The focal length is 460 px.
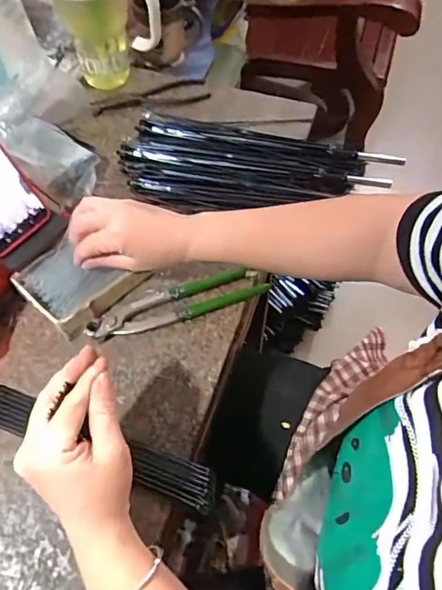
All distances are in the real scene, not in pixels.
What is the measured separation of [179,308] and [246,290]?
7.7cm

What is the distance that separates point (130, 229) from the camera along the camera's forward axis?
0.42 m

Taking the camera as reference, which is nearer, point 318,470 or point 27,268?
point 318,470

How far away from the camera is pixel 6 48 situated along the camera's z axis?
2.110ft

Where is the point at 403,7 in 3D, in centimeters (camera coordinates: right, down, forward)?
(46.0, -72.5, 117.2)

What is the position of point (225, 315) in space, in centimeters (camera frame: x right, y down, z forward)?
(0.5, 2.3, 50.6)

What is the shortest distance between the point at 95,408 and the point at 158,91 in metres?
0.54

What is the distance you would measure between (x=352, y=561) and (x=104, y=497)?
160 mm

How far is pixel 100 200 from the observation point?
44.1 cm

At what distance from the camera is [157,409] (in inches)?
17.86

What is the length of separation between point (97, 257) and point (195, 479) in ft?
0.72

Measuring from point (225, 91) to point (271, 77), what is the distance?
77.0 cm

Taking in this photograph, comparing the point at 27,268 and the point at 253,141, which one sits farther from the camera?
the point at 253,141

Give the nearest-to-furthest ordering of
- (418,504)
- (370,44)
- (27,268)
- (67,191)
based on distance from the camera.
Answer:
(418,504), (27,268), (67,191), (370,44)

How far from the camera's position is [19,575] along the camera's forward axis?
37.9 centimetres

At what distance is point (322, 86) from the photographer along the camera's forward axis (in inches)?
54.82

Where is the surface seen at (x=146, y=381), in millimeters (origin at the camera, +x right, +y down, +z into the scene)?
(-75, 87, 467)

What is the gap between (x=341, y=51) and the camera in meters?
1.44

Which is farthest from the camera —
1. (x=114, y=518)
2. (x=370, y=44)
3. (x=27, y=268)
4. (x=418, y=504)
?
(x=370, y=44)

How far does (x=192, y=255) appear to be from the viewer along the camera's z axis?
0.45m

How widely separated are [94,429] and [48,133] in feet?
1.39

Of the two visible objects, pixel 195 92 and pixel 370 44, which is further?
pixel 370 44

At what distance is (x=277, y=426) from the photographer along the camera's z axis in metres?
0.58
